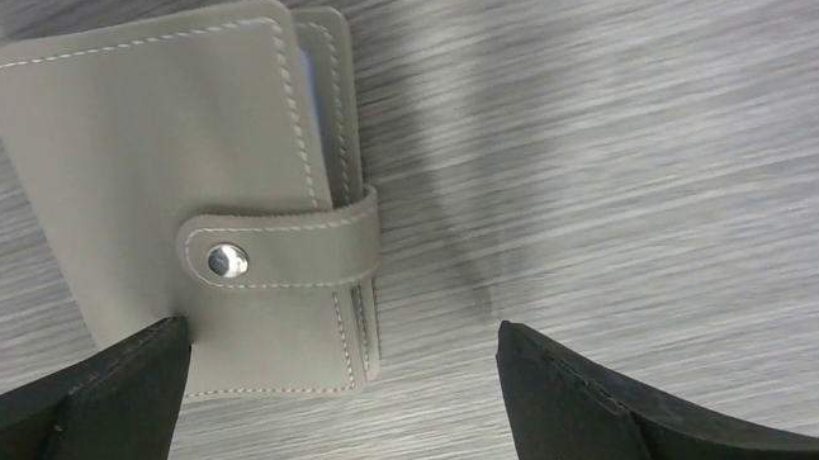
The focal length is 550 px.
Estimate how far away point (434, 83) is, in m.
0.126
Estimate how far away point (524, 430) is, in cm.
12.5
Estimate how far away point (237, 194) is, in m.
0.121
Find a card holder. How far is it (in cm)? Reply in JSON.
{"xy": [174, 118], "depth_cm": 11.4}
